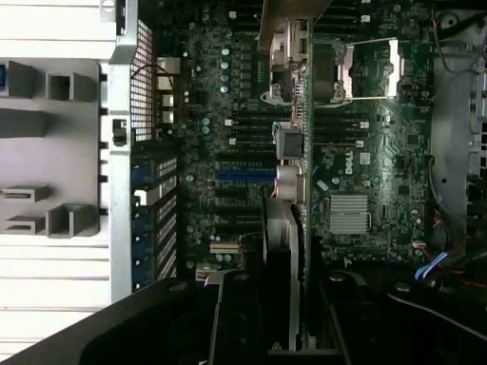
How far away does the small silver heatsink sit from the point where this was shot? Answer: 42.3 centimeters.
What's the minimum gripper opening that fits around the small silver heatsink? Answer: 4.3 centimeters.
